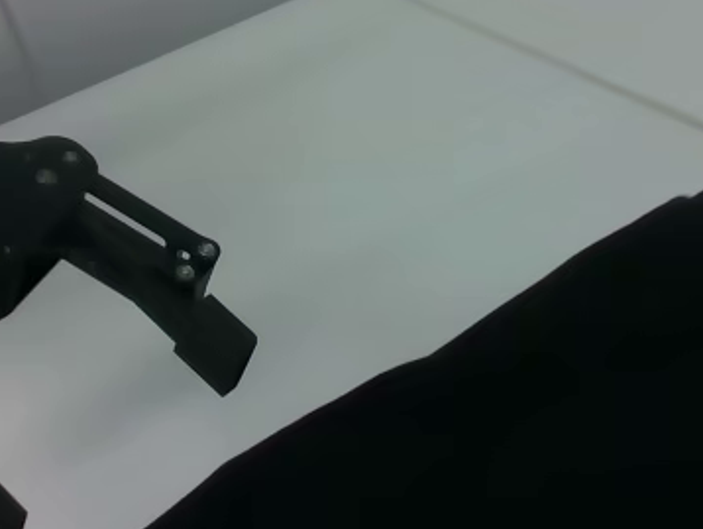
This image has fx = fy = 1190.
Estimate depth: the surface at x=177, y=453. 44.2 cm.
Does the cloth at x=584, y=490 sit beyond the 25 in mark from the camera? No.
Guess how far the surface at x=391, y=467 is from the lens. 39.6 cm.
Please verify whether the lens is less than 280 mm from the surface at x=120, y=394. No.
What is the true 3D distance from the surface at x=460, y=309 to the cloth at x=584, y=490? 11.3 cm.
